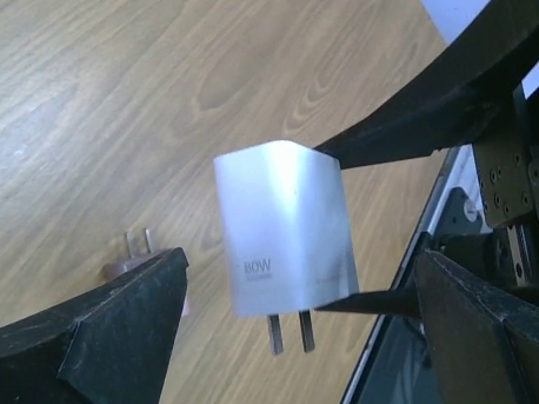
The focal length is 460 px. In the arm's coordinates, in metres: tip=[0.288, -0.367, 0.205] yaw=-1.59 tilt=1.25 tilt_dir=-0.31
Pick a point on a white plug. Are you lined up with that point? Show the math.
White plug: pixel (286, 227)
Going straight down, the gripper lands at: (300, 258)
Gap right in the picture ≈ -0.005 m
Gap up in the picture ≈ 0.009 m
Picture right, in the arm's axes = (cos(yaw), sin(yaw)) = (cos(-1.59), sin(-1.59)) = (-0.019, -1.000)
Picture up, in the arm's axes = (-sin(yaw), cos(yaw)) = (1.000, -0.019)
Move = gap right × picture right + gap up × picture up = -0.005 × (-0.019, -1.000) + 0.009 × (1.000, -0.019) = (0.009, 0.005) m
New position = tip + move = (0.288, -0.367) + (0.009, 0.005) = (0.297, -0.362) m
Distance to move = √(0.009² + 0.005²) = 0.010 m
Lined up (within 0.02 m)? 0.010 < 0.02, so yes
